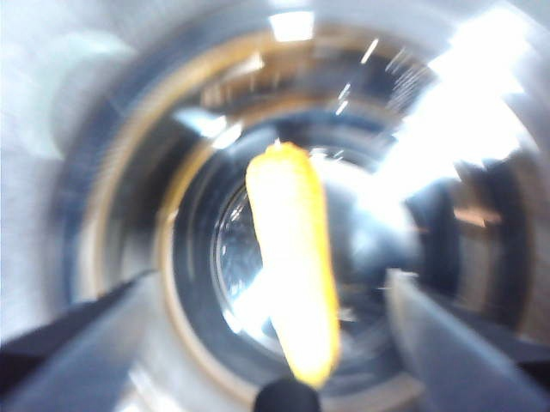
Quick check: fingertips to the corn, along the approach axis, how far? 5.6 cm.
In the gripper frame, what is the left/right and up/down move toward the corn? The move is 0.1 cm to the right and 1.7 cm up.
